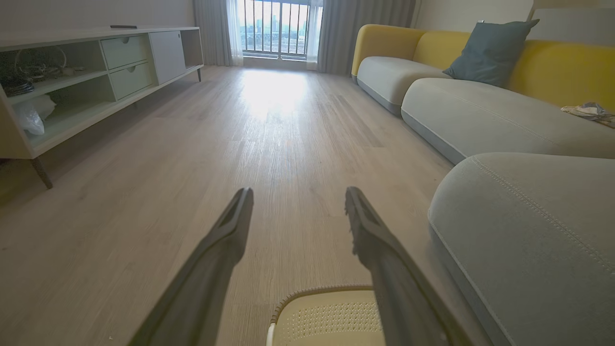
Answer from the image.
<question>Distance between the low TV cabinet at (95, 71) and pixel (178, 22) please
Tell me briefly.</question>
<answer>I get 5.8 feet.</answer>
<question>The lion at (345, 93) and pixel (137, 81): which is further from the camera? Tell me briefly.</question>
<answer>I don't see any lion in this image.</answer>
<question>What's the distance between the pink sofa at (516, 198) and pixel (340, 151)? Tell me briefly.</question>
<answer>The camera can't see the pink sofa from here.</answer>
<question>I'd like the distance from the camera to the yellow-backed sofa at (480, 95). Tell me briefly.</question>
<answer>The camera is 3.7 feet from the yellow-backed sofa at (480, 95).</answer>
